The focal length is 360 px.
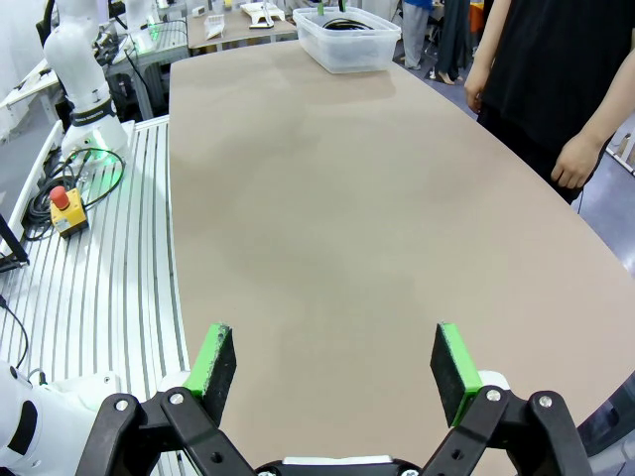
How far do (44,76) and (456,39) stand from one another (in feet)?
10.714

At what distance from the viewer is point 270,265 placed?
0.419 meters

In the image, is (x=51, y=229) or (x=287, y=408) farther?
(x=51, y=229)

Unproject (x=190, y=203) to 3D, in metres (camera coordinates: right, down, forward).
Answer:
(-0.186, -0.064, 0.495)

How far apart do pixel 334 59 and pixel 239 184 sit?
464 mm

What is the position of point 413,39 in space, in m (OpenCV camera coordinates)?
(0.873, -1.928, 2.838)

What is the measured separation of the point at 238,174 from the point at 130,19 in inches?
71.87

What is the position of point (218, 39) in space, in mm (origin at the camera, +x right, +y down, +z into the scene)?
(-535, -1124, 1649)

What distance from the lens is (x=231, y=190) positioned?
51.1cm

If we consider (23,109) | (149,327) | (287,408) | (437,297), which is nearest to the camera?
(287,408)

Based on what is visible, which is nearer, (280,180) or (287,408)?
(287,408)

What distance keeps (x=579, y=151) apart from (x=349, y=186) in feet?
1.678

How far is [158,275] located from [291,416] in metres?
0.401

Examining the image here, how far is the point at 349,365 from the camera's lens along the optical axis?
336 millimetres

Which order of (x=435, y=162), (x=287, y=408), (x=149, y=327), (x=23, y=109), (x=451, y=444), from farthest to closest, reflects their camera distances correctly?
(x=23, y=109), (x=435, y=162), (x=149, y=327), (x=287, y=408), (x=451, y=444)

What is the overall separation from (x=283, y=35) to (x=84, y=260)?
5.180ft

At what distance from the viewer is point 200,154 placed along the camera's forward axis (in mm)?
581

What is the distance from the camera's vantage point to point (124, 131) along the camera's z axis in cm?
87.7

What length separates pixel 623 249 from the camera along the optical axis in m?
1.594

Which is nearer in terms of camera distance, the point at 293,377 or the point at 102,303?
the point at 293,377

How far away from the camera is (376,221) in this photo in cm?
46.6

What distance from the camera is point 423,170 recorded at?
1.786 ft

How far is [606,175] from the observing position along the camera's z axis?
82.30 inches
